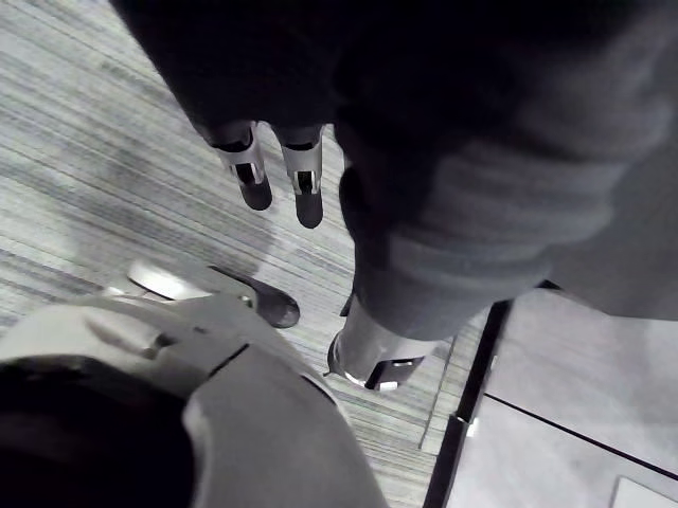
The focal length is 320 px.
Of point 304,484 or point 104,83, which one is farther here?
point 104,83

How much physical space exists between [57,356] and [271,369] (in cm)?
7.4

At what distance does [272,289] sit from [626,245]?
0.49m

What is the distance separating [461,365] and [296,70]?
29.97 inches

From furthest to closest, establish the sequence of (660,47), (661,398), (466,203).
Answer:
(661,398) → (466,203) → (660,47)

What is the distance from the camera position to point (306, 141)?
14.3 cm

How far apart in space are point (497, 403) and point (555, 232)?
0.70 metres

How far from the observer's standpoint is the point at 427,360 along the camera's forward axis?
696 millimetres

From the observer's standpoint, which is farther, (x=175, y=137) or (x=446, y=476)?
(x=446, y=476)

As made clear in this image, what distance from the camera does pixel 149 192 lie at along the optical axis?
496mm

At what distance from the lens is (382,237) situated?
0.240 ft

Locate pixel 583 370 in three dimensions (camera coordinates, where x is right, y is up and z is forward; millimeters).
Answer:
(396, -177, 540)

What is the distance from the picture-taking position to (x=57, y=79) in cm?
45.3

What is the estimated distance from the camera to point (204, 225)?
525mm

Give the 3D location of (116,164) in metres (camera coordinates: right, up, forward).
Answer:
(-0.345, 0.151, 0.479)

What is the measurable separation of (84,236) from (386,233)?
0.56m

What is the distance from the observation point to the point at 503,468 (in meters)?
0.59

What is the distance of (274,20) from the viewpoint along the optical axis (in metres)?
0.06

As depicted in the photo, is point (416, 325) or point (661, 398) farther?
point (661, 398)

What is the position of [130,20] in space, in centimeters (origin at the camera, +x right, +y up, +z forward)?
(-5.2, 5.9, 7.6)

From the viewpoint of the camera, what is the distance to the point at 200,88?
92 millimetres

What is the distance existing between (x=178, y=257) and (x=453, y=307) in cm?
51.9

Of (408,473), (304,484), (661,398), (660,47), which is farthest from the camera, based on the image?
(408,473)
